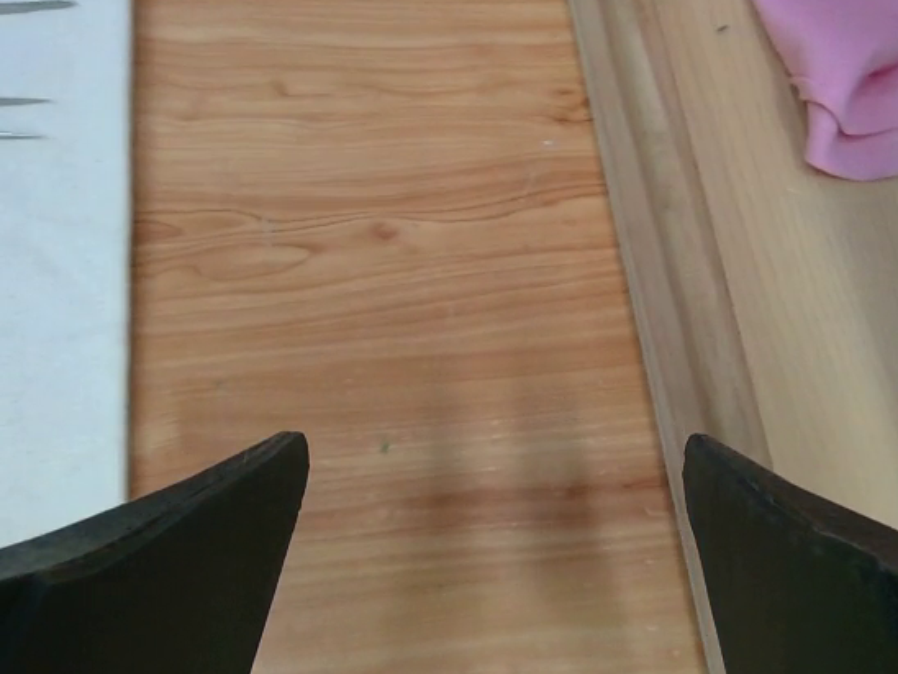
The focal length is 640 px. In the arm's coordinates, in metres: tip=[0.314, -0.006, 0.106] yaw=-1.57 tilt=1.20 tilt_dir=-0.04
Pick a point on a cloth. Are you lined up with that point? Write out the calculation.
Cloth: pixel (854, 40)
Where the gripper would land if lowered vertically: (477, 501)
Error right in the picture: about 0.155 m
Error up in the picture: about 0.191 m
Picture right, in the arm's axes = (cos(yaw), sin(yaw)) = (cos(-1.57), sin(-1.57)) = (0.001, -1.000)
Picture up, in the arm's axes = (-sin(yaw), cos(yaw)) = (1.000, 0.001)
Move = error right * picture right + error up * picture up = 0.155 * (0.001, -1.000) + 0.191 * (1.000, 0.001) = (0.191, -0.155) m
Goal = tip + move = (0.314, -0.006) + (0.191, -0.155) = (0.505, -0.161) m
Length of the move = sqrt(0.191^2 + (-0.155)^2) = 0.246 m
Lined up (within 0.02 m)? 0.246 >= 0.02, so no
